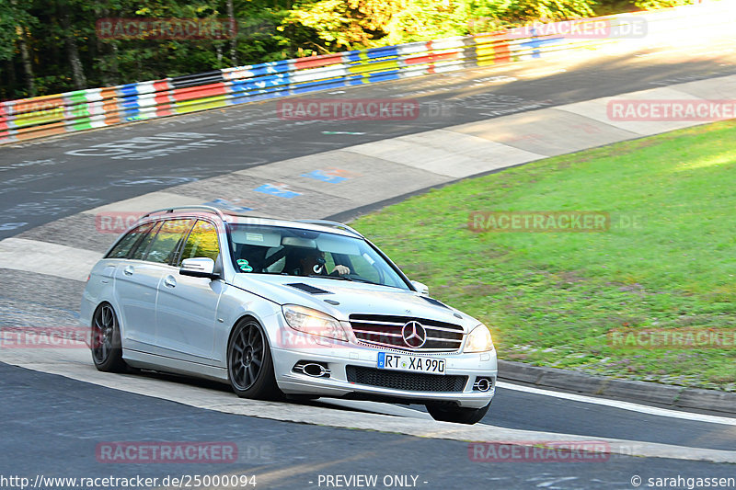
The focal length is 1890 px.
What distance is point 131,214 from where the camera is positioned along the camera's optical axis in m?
36.4

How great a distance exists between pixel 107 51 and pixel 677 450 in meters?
62.9

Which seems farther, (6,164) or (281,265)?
(6,164)

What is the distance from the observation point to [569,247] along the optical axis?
98.8ft

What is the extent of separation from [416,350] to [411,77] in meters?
54.1

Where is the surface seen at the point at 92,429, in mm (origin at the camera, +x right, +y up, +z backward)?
(-1763, -1184, -12117)

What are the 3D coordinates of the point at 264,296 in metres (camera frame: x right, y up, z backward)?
(-0.80, -0.40, -14.62)

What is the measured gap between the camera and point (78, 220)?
36.2 m

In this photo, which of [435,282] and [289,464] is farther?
[435,282]

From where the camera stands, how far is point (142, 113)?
190ft

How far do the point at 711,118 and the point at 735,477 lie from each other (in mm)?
41929

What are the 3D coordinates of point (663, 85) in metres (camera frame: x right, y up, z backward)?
(9.24, 4.97, -59.16)

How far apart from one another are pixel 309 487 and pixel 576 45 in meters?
65.2

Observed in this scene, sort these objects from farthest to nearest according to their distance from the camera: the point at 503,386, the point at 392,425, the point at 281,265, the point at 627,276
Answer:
1. the point at 627,276
2. the point at 503,386
3. the point at 281,265
4. the point at 392,425

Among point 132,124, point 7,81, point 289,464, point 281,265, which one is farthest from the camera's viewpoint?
point 7,81

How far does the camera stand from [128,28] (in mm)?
69687

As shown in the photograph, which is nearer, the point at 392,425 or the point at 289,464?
the point at 289,464

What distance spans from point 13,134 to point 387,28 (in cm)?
2539

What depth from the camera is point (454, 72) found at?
228 ft

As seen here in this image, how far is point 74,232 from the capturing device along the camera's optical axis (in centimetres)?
3494

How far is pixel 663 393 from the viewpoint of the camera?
723 inches

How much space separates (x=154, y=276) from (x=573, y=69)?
168 feet

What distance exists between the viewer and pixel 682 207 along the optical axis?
1288 inches
